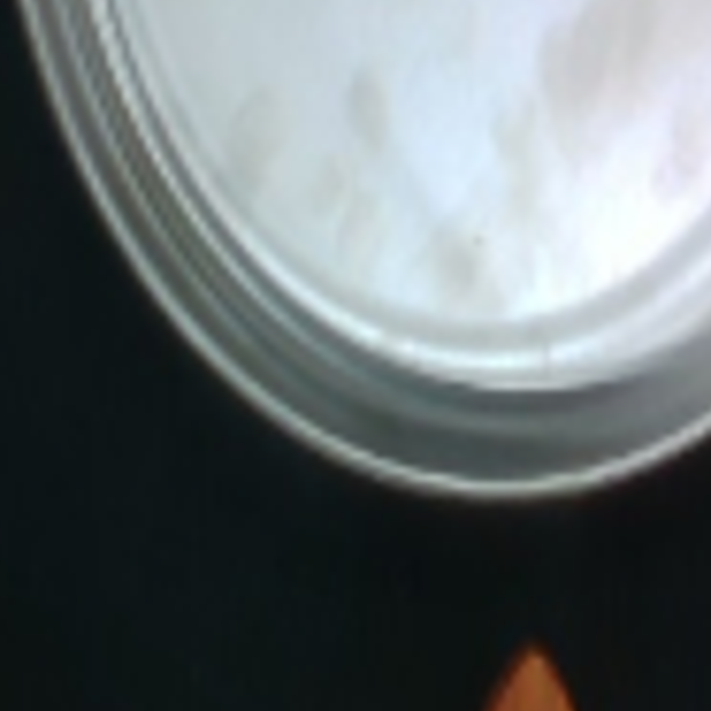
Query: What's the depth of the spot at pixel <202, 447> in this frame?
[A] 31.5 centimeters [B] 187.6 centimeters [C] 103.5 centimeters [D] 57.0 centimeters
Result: [A] 31.5 centimeters
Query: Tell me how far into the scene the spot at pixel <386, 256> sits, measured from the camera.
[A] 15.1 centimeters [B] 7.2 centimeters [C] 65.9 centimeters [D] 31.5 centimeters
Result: [D] 31.5 centimeters
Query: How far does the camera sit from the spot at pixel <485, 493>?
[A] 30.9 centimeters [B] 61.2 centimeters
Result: [A] 30.9 centimeters
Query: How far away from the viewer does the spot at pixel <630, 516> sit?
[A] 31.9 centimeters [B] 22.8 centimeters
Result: [A] 31.9 centimeters
